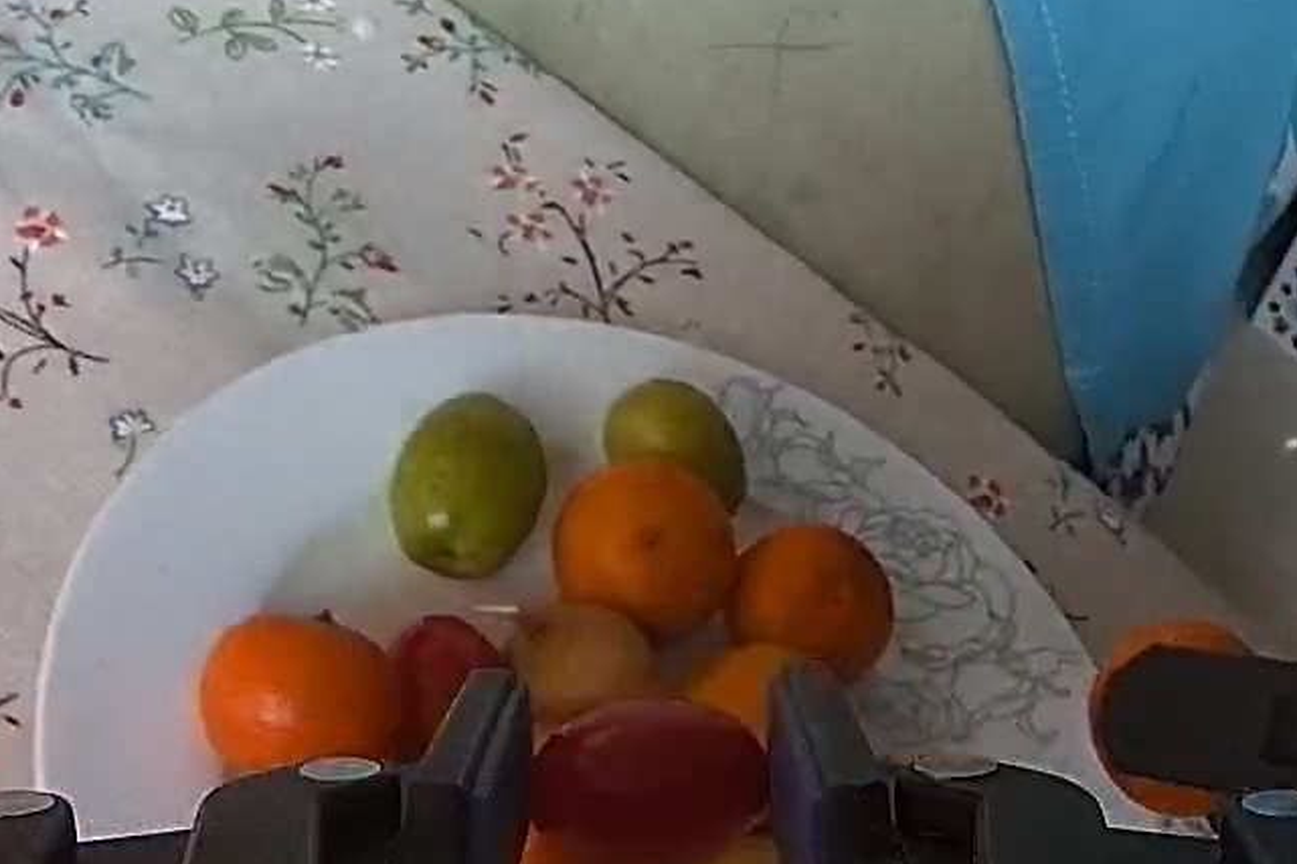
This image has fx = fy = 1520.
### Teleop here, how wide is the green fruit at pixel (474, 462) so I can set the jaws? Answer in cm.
~2.7 centimetres

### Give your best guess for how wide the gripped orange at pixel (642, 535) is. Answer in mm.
~33 millimetres

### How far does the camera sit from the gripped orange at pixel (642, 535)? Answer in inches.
~10.2 inches

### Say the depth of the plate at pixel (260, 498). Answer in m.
~0.257 metres

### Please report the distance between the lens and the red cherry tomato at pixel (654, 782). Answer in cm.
~14.2 centimetres

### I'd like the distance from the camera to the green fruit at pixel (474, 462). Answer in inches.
~10.3 inches

